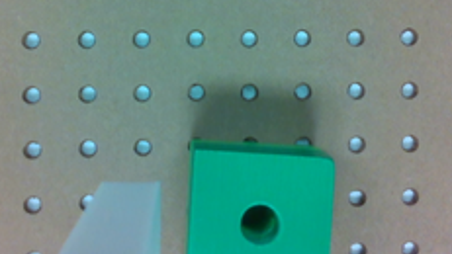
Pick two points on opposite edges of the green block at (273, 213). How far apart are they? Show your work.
True size ≈ 5.8 cm
Endpoints: (191, 209), (331, 216)
Size in pixels = sqrt((331 - 191)^2 + (216 - 209)^2) = 140 px
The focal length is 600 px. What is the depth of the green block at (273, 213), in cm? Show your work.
Depth = focal length * true size / size in pixels = 600 * 5.8 / 140 = 24.9 cm
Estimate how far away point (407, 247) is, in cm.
28.1
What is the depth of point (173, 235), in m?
0.273
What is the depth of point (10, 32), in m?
0.269
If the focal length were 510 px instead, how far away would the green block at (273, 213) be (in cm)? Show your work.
Depth = focal length * true size / size in pixels = 510 * 5.8 / 140 = 21.1 cm
